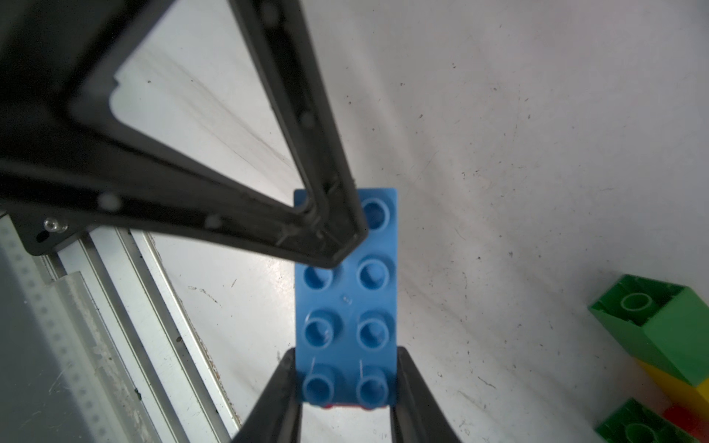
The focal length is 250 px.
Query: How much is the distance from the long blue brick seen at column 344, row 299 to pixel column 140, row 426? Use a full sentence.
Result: A straight line from the long blue brick seen at column 344, row 299 to pixel column 140, row 426 would be 22.1 cm long.
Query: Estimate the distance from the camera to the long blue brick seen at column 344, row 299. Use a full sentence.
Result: The z-distance from the camera to the long blue brick seen at column 344, row 299 is 7.5 cm.
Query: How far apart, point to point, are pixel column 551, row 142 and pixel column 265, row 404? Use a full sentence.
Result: Measured point to point, pixel column 551, row 142 and pixel column 265, row 404 are 20.5 cm apart.
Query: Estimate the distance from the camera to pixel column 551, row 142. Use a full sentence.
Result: In camera coordinates, pixel column 551, row 142 has a depth of 16.1 cm.
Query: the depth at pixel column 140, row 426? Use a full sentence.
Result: The image puts pixel column 140, row 426 at a depth of 18.3 cm.
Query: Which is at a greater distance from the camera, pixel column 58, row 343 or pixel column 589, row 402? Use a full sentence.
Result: As for pixel column 58, row 343 and pixel column 589, row 402, the farther away is pixel column 58, row 343.
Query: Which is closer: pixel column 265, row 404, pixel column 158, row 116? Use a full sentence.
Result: Measured from the camera, the closer of pixel column 265, row 404 and pixel column 158, row 116 is pixel column 265, row 404.
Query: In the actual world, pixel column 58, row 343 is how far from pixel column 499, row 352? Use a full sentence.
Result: distance from pixel column 58, row 343 to pixel column 499, row 352 is roughly 31.9 cm
